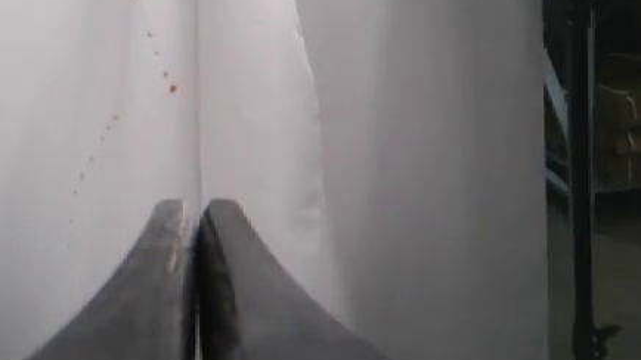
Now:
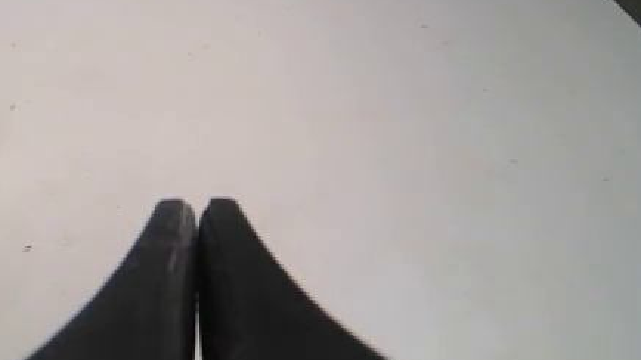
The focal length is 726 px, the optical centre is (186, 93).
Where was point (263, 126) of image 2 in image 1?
out of view
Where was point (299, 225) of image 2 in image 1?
out of view
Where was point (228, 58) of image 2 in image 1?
out of view
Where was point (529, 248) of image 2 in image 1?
out of view
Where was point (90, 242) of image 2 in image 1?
out of view
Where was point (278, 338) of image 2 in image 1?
on the gripper
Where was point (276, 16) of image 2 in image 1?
out of view
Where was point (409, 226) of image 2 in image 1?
out of view
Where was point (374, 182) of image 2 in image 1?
out of view
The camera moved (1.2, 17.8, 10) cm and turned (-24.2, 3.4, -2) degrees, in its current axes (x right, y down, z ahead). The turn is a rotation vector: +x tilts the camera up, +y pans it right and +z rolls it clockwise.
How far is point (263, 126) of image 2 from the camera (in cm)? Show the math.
Match in image 1: out of view, so can't triangulate
Depth: about 42.9 cm
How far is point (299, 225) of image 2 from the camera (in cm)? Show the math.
Match in image 1: out of view, so can't triangulate
Depth: about 36.1 cm
